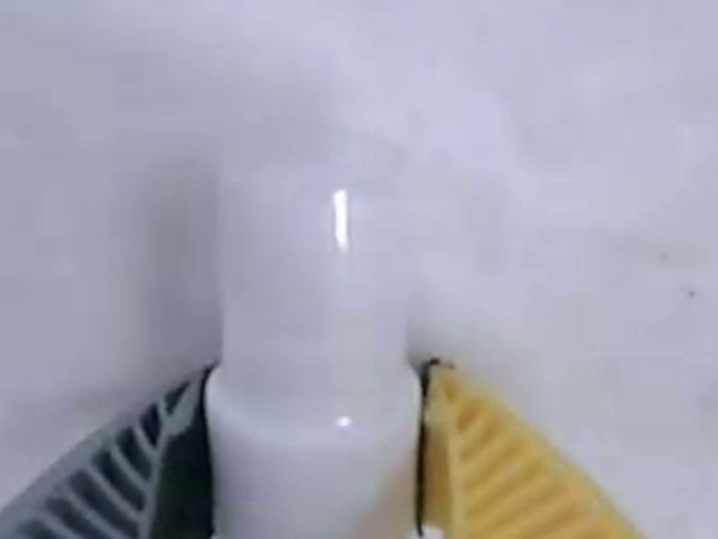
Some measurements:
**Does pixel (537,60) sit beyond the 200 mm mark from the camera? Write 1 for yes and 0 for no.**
0

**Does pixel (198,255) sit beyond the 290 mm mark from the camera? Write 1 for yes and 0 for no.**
0

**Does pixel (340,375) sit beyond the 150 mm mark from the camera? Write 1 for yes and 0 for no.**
0

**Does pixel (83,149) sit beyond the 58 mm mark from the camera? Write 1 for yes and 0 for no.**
1

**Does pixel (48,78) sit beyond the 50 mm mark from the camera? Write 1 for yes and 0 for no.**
1

